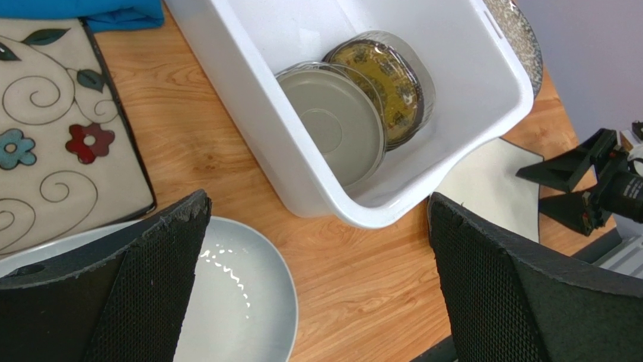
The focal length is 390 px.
The distance from the fingertips to the floral square plate near [41, 177] is 11.6 in.
